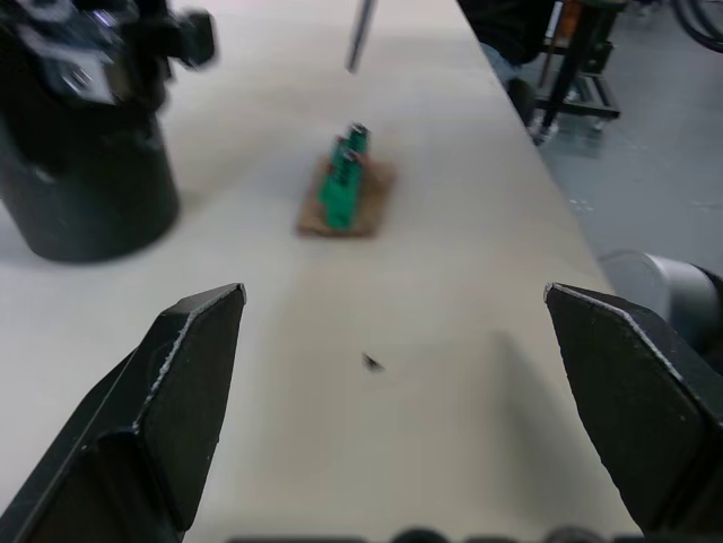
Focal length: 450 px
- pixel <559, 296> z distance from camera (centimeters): 9.6
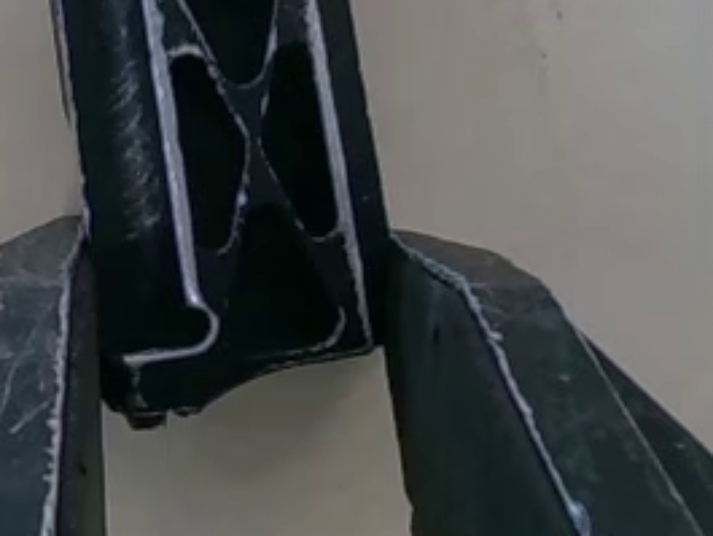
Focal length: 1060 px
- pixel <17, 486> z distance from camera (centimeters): 6.3
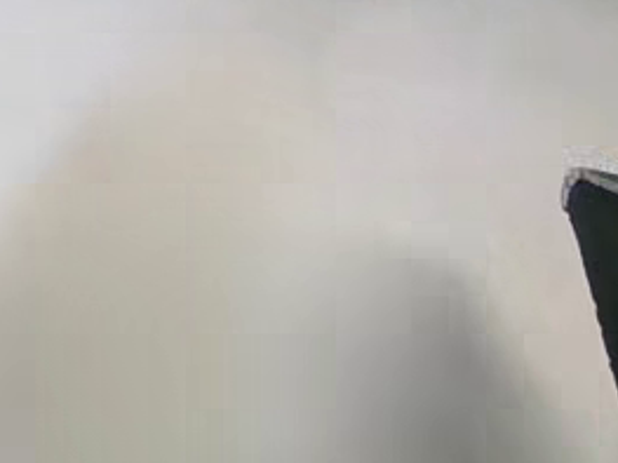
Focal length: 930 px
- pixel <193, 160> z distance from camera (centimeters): 12.4
